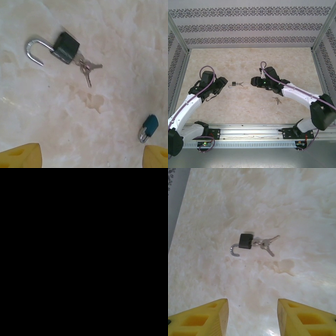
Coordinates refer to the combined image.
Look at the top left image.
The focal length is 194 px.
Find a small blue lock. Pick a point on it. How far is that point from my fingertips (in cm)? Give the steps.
Where the fingertips would meet: at (92, 154), depth ~ 9.4 cm
Small blue lock: at (149, 126), depth ~ 40.4 cm
Forward = object depth - fingertip depth = 40.4 - 9.4 = 31.0 cm
Right of the fingertips ~ 12.3 cm
Down from the fingertips ~ 5.5 cm
Straight-line distance = sqrt(forward**2 + right**2 + down**2) = sqrt(31.0**2 + 12.3**2 + 5.5**2) = 33.8 cm
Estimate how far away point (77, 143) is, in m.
0.293
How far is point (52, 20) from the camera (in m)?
0.235
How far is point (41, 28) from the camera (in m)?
0.227
